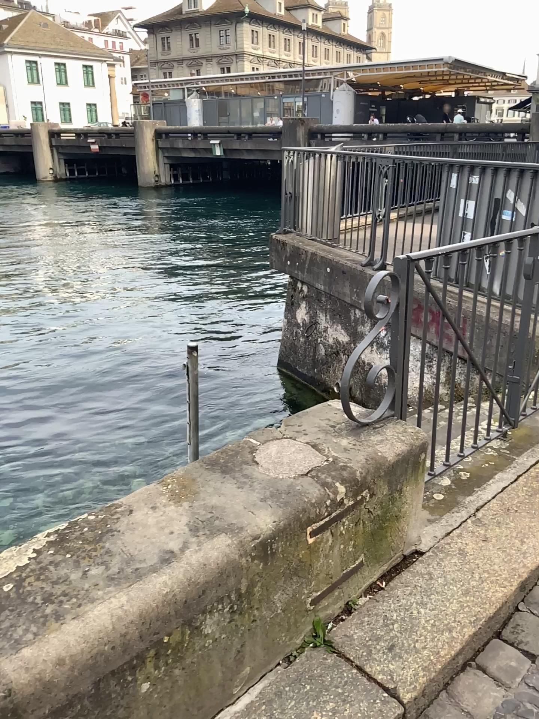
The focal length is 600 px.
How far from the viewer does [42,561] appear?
4.65 feet

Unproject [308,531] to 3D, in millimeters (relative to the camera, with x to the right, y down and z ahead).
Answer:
(115, 509, 1701)

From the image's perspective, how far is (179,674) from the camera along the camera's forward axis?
4.73 ft

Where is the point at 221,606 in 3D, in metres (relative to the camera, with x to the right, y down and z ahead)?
(-0.12, 0.64, 1.50)

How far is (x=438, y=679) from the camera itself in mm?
1731

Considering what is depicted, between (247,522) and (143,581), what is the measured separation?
1.07 feet

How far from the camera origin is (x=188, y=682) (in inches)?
57.8

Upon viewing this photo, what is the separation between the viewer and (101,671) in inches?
49.3

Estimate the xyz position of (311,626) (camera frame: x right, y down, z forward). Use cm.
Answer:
(13, 82, 179)

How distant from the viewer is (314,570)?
1769 millimetres

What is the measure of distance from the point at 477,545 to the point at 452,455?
0.65 meters

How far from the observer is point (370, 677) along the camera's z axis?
1669 mm

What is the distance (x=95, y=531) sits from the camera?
1.53m

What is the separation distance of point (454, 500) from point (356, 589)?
0.72 metres

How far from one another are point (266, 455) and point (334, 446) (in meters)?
0.23

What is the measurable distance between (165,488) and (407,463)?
2.72 ft

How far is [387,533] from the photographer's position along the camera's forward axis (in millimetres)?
2064
